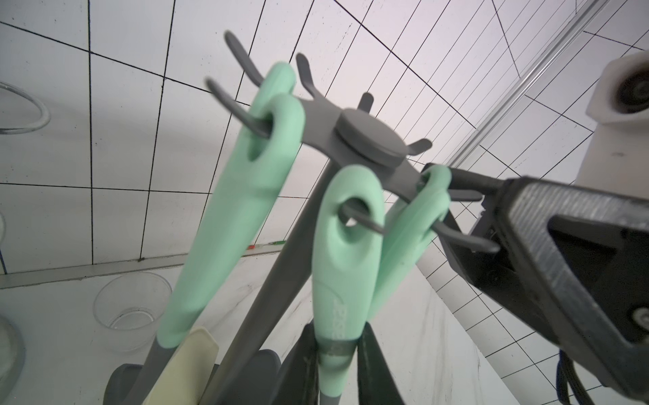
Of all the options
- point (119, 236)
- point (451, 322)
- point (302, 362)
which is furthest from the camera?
point (451, 322)

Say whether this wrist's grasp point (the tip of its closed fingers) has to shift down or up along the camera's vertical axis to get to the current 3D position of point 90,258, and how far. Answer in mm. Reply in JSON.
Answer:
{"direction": "down", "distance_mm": 29}

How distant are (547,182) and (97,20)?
36.4 centimetres

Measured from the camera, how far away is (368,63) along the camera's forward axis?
0.37 metres

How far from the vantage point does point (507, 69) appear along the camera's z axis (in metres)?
0.57

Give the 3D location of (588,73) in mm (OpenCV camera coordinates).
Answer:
(627, -304, 565)

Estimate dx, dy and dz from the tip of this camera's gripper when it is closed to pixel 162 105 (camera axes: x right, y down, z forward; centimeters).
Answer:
(-21.6, -16.5, 18.8)

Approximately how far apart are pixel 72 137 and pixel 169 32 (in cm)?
16.2

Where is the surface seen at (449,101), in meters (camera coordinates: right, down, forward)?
(0.270, -0.229, 0.545)

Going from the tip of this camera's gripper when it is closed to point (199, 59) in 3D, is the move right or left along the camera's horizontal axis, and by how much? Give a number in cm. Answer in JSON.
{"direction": "left", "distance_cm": 16.3}

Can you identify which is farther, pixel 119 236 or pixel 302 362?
pixel 119 236

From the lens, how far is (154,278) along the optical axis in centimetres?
36.6

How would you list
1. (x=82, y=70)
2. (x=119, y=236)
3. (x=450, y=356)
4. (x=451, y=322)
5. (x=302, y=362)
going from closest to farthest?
(x=302, y=362), (x=82, y=70), (x=119, y=236), (x=450, y=356), (x=451, y=322)

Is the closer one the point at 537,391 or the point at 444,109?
the point at 444,109

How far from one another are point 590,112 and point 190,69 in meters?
0.37

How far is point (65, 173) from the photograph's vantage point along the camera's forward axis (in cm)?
28.3

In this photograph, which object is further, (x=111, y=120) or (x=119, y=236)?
(x=119, y=236)

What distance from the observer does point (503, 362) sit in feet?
2.23

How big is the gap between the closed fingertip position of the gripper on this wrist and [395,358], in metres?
0.52

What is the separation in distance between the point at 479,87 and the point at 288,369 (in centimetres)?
69.4

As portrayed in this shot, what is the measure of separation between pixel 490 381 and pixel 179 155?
0.89 m

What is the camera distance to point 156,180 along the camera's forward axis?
0.34 meters

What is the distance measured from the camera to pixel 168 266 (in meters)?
0.39

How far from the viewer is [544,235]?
0.08 m

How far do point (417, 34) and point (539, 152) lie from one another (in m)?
0.51

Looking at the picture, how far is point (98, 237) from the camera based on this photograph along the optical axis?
1.141 feet

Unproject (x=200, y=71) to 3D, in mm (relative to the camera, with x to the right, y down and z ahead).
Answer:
(-167, -153, 281)
